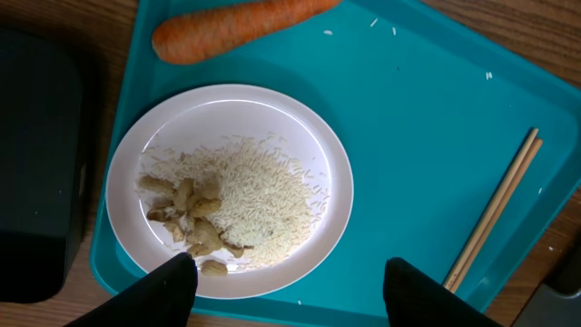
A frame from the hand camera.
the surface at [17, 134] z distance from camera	20.1 cm
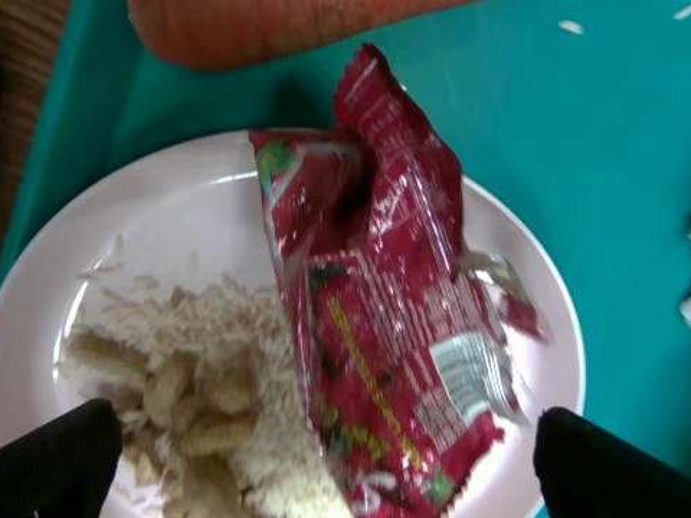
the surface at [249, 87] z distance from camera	13.0 cm
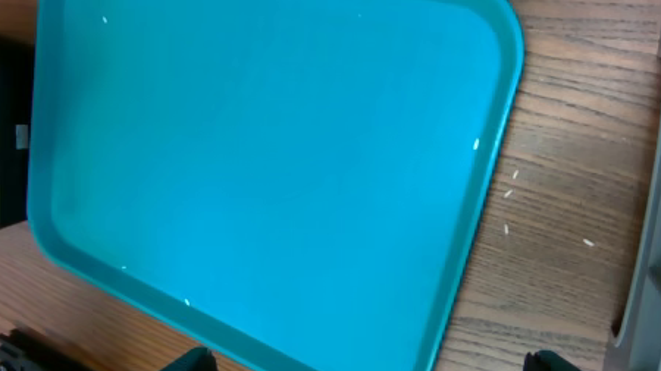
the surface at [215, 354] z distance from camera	41.0 cm
